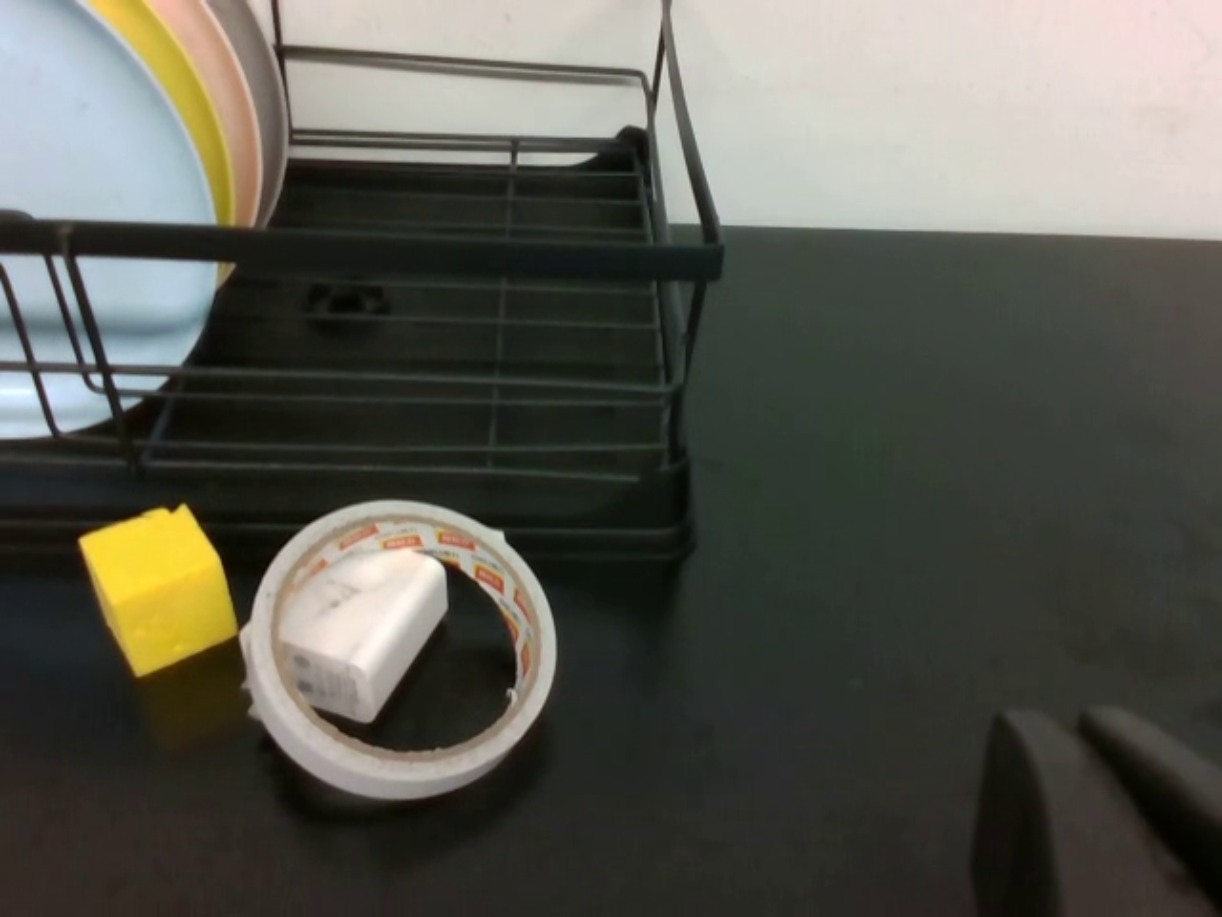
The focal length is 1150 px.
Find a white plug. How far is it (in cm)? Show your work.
Position in the image: (354, 633)
Opposite edges: (303, 585), (414, 659)
Apparent size = √((414 - 303)² + (659 - 585)²) = 133 px
Actual size ≈ 4.3 cm
Distance = focal length · actual size / apparent size = 1150 · 4.3 / 133 = 37.2 cm
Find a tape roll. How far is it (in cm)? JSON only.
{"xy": [411, 768], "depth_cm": 33.5}
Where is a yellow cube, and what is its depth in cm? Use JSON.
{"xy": [161, 585], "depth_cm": 37.2}
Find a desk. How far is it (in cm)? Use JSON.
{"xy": [919, 535], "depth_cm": 47.0}
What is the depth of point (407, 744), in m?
0.371
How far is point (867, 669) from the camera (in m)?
0.413
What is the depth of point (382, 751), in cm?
33.7
